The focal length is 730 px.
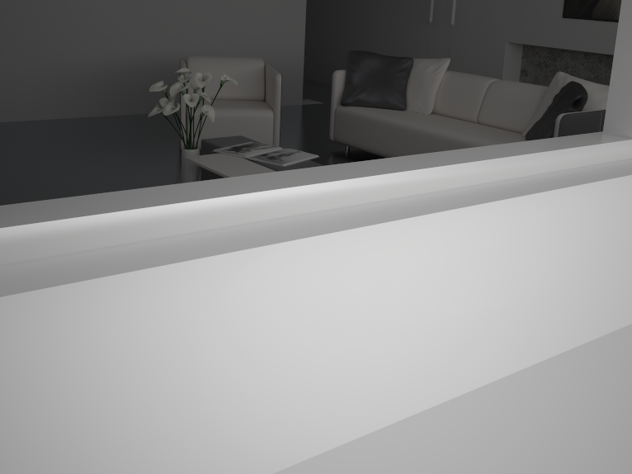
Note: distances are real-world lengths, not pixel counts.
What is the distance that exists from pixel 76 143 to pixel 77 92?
1.14m

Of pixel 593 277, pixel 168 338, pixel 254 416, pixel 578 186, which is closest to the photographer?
pixel 168 338

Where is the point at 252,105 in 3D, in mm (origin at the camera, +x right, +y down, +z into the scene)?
(-500, -1043, 5724)

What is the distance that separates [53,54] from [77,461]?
558 centimetres

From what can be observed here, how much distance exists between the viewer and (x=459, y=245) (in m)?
2.29

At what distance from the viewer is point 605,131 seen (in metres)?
2.21

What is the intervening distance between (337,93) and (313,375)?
164 inches

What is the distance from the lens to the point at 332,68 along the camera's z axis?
997 centimetres

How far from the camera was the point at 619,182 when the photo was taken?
273 centimetres

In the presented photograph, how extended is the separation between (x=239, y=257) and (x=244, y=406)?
1.38 ft

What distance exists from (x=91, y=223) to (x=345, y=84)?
4.90 m

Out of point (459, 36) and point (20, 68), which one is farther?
point (459, 36)

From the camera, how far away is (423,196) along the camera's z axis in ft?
5.42

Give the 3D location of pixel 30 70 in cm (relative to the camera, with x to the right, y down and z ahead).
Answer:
(-253, -148, 649)

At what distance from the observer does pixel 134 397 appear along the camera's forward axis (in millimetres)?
1767

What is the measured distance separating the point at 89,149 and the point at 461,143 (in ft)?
9.37

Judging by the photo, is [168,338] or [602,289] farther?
[602,289]

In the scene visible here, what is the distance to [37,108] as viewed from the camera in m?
6.63

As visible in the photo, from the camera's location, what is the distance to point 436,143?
5.11m

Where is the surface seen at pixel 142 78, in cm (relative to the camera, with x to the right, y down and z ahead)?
(-169, -155, 709)

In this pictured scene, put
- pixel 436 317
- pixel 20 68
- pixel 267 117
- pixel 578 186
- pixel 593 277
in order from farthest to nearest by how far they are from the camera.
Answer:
1. pixel 20 68
2. pixel 267 117
3. pixel 593 277
4. pixel 578 186
5. pixel 436 317

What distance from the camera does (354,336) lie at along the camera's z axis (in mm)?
2130

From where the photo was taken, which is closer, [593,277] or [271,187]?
[271,187]
